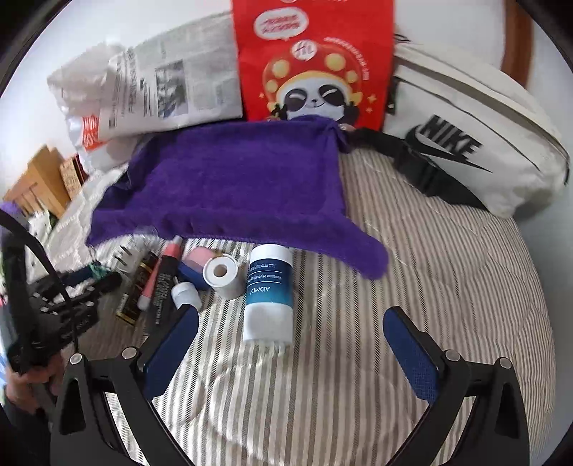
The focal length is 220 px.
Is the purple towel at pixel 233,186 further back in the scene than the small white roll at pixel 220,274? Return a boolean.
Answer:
true
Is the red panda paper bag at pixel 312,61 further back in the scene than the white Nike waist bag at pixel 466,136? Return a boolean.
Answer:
true
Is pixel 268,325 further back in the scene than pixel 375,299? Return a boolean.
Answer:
false
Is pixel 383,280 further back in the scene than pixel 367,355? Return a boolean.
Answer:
true
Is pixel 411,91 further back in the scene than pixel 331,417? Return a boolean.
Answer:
true
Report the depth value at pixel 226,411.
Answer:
0.125 meters
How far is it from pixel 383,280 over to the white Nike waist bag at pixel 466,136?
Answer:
0.232 meters
